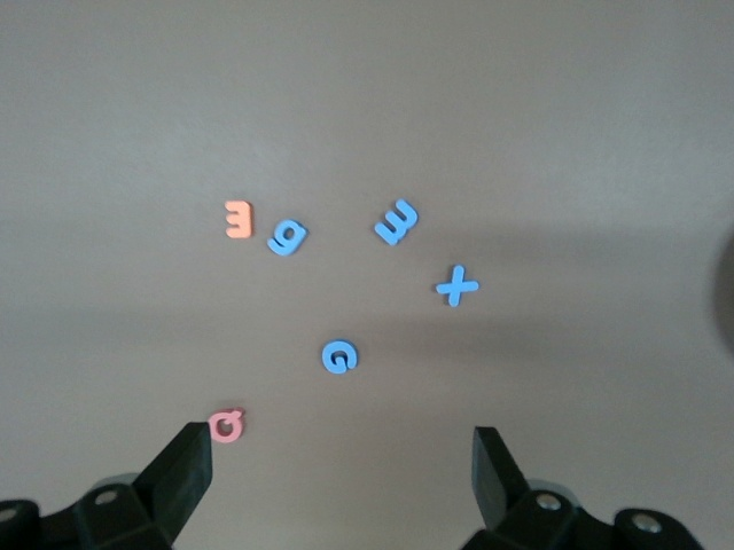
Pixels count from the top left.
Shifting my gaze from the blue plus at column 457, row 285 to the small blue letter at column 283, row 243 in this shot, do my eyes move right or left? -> left
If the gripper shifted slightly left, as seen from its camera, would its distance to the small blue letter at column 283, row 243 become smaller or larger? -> smaller
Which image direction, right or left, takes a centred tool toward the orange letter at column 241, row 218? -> left
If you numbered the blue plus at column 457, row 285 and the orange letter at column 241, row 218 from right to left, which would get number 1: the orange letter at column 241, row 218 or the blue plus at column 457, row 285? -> the blue plus
